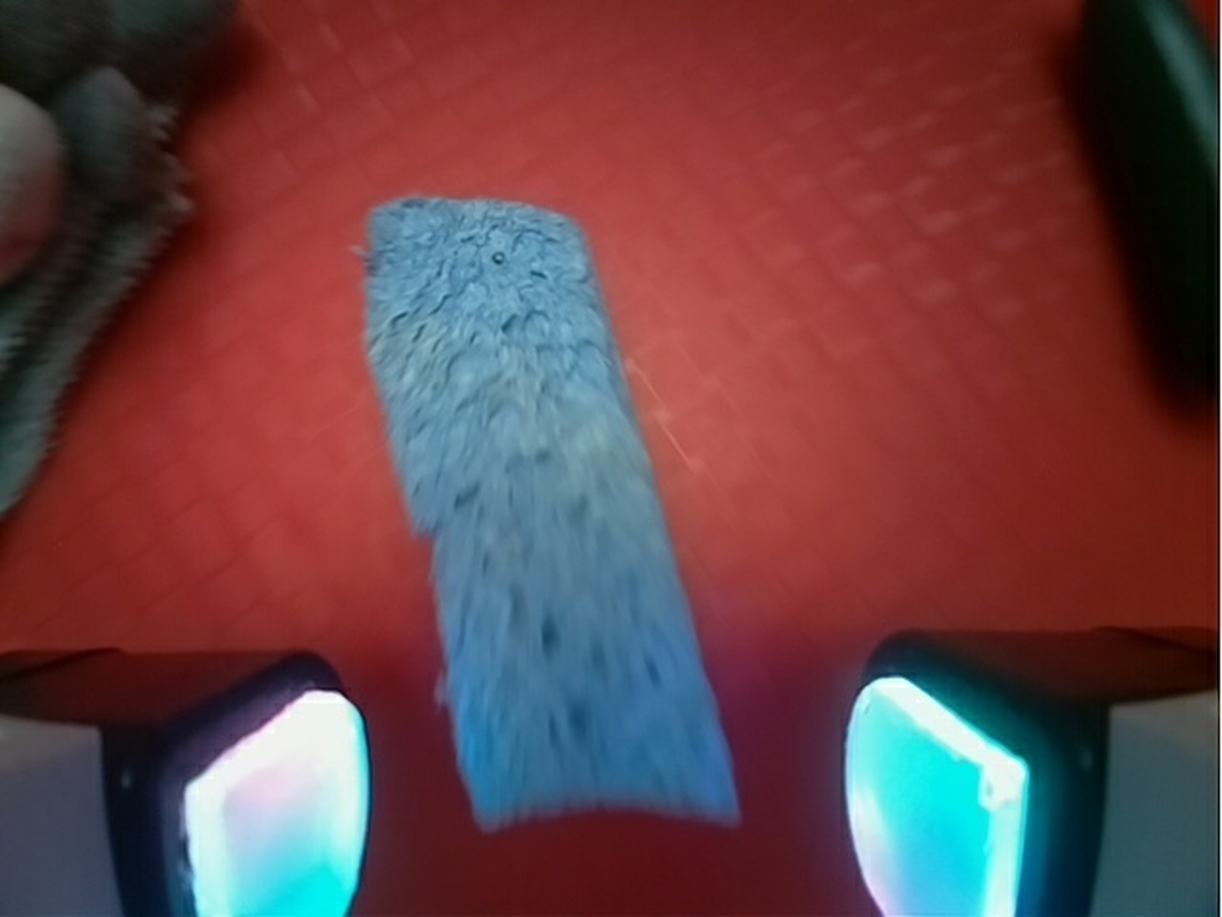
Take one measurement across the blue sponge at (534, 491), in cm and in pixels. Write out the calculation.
Real size ≈ 6.7 cm
Opposite edges: (470, 201), (605, 805)
Size in the image = √((605 - 470)² + (805 - 201)²) = 619 px
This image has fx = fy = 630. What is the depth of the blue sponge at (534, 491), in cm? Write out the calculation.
Distance = focal length × real size / size in the image = 630 × 6.7 / 619 = 6.8 cm
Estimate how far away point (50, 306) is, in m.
0.07
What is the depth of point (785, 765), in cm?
8.2
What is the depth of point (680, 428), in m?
0.09
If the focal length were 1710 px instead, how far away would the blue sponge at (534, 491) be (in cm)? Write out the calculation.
Distance = focal length × real size / size in the image = 1710 × 6.7 / 619 = 18.5 cm
